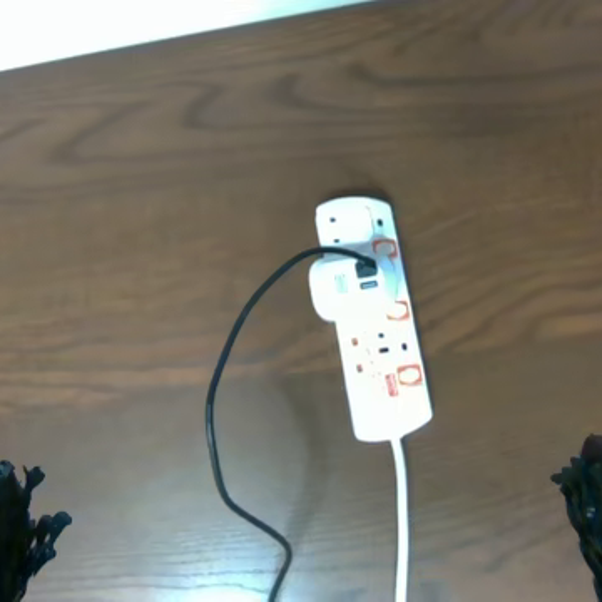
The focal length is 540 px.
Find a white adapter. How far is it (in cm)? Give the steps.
Location: (360, 293)
Opposite edges: (340, 197), (390, 440)
Apparent size = sqrt((390 - 340)^2 + (440 - 197)^2) = 248 px
Actual size ≈ 20.9 cm
Distance = focal length * actual size / apparent size = 540 * 20.9 / 248 = 45.5 cm
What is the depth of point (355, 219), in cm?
46.7
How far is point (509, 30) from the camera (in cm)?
51.9
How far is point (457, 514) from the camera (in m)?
0.449
